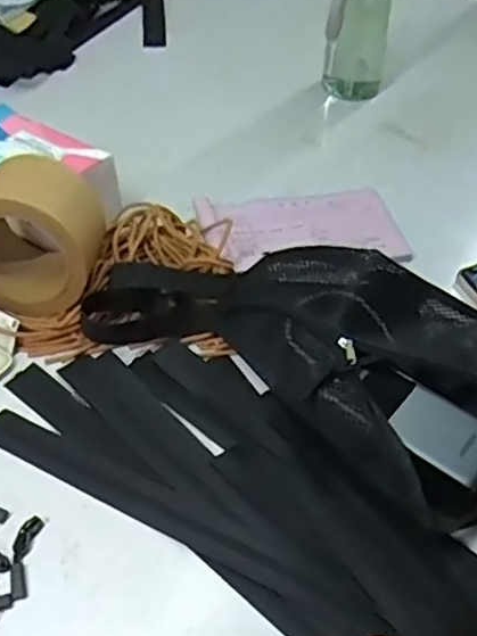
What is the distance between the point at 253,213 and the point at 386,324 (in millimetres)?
197

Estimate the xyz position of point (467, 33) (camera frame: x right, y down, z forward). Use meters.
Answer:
(0.375, -0.454, 1.164)

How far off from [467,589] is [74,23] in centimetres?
83.0

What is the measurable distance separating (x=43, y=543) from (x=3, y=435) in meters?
0.099

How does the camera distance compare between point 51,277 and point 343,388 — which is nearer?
point 343,388

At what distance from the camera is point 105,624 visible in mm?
394

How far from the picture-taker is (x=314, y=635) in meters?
0.385

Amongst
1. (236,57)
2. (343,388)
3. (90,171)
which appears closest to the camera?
(343,388)

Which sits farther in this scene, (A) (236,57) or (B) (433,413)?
(A) (236,57)

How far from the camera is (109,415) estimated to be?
501 millimetres

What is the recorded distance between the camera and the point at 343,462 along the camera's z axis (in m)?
0.472

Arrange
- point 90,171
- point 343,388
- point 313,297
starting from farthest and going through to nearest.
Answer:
point 90,171 > point 313,297 > point 343,388

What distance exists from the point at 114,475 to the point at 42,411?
8.5 cm

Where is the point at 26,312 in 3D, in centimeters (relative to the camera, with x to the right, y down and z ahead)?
(-17.0, -0.1, 54.8)

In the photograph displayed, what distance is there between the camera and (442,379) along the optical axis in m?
0.462

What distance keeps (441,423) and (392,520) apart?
0.243 feet

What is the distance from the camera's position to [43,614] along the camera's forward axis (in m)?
0.395

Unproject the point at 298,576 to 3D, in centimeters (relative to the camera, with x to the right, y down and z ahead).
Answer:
(3.9, 16.8, 41.1)

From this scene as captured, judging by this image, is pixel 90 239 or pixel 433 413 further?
pixel 90 239

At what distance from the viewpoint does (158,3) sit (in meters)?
0.975

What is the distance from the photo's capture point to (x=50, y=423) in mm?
501

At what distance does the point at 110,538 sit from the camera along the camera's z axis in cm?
43.5

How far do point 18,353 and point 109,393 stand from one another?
90 mm
